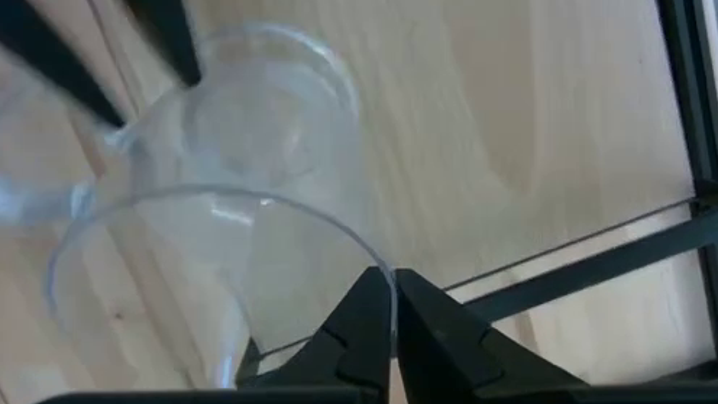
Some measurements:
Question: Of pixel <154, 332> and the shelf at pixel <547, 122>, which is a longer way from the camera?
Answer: That's pixel <154, 332>.

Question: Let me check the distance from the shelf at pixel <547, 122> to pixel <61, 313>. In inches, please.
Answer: Just about 14.0 in.

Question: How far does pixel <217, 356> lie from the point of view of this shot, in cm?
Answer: Roughly 36.1 cm.

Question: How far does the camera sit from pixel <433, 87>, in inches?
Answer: Somewhere near 7.3 in.

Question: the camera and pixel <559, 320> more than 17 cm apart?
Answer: yes

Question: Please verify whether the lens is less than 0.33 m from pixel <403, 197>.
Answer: yes

